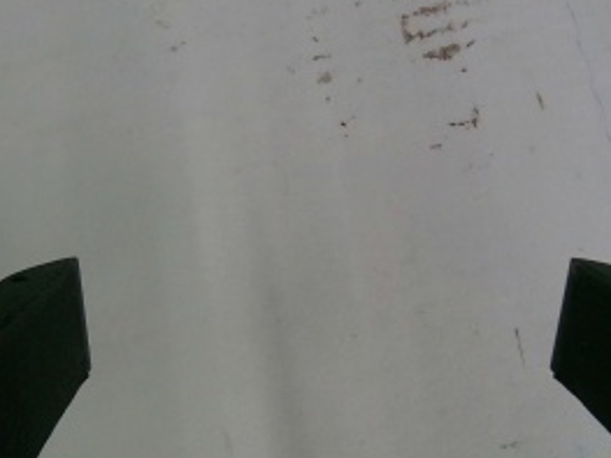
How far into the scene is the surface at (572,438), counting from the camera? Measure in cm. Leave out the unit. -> 20.3
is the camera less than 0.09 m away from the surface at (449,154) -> No
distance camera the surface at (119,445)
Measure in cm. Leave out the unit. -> 19.3
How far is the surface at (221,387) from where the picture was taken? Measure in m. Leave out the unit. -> 0.199
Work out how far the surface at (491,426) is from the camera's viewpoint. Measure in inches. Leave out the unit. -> 8.0
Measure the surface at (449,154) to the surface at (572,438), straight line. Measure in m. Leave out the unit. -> 0.125
